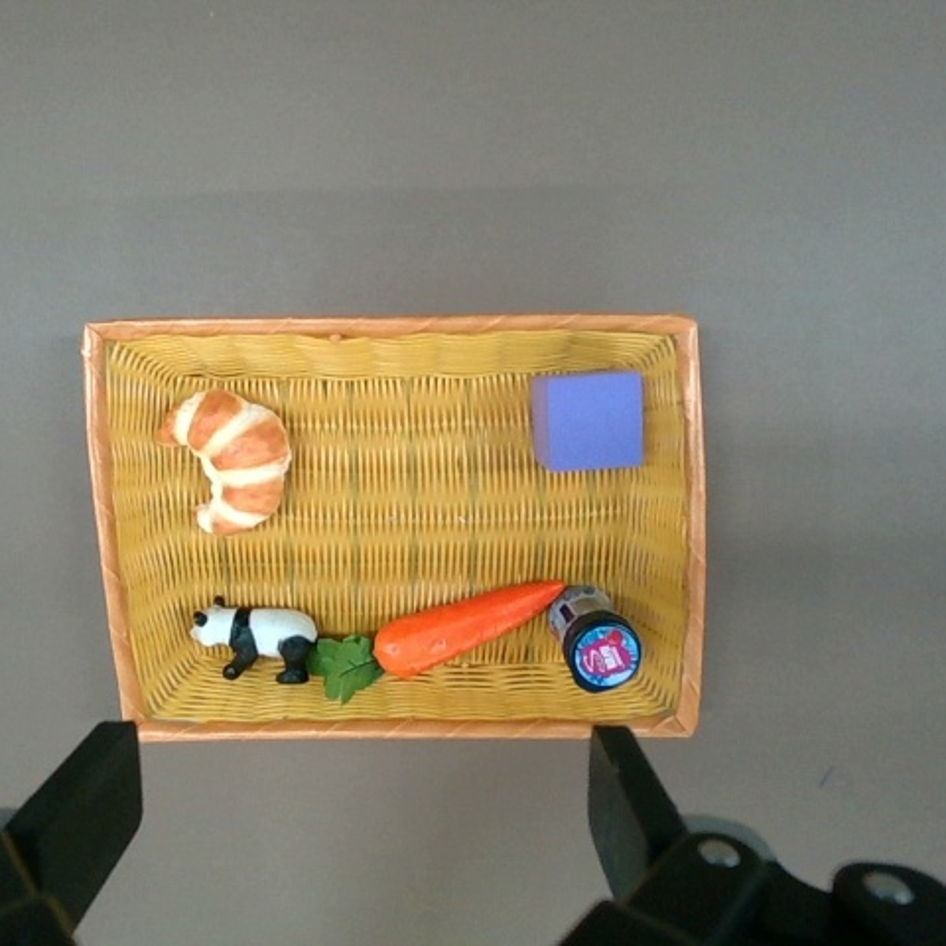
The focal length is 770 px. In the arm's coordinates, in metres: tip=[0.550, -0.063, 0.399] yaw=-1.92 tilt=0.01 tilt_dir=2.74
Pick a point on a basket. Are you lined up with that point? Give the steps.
Basket: pixel (420, 503)
Where the gripper would land: (399, 513)
Error right in the image ≈ 0.016 m
Error up in the image ≈ 0.007 m
Image right, in the arm's axes = (cos(yaw), sin(yaw)) = (cos(-1.92), sin(-1.92)) = (-0.342, -0.940)
Image up, in the arm's axes = (-sin(yaw), cos(yaw)) = (0.940, -0.342)
Move = error right · image right + error up · image up = 0.016 · (-0.342, -0.940) + 0.007 · (0.940, -0.342) = (0.001, -0.017) m
Goal = tip + move = (0.550, -0.063) + (0.001, -0.017) = (0.551, -0.080) m
Length of the move = √(0.001² + (-0.017)²) = 0.017 m
Lined up (within 0.02 m)? 0.017 < 0.02, so yes
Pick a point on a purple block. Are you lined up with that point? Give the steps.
Purple block: pixel (588, 414)
Where the gripper would land: (399, 513)
Error right in the image ≈ 0.124 m
Error up in the image ≈ 0.070 m
Image right, in the arm's axes = (cos(yaw), sin(yaw)) = (cos(-1.92), sin(-1.92)) = (-0.342, -0.940)
Image up, in the arm's axes = (-sin(yaw), cos(yaw)) = (0.940, -0.342)
Move = error right · image right + error up · image up = 0.124 · (-0.342, -0.940) + 0.070 · (0.940, -0.342) = (0.023, -0.141) m
Goal = tip + move = (0.550, -0.063) + (0.023, -0.141) = (0.573, -0.204) m
Length of the move = √(0.023² + (-0.141)²) = 0.143 m
Lined up (within 0.02 m)? 0.143 ≥ 0.02, so no
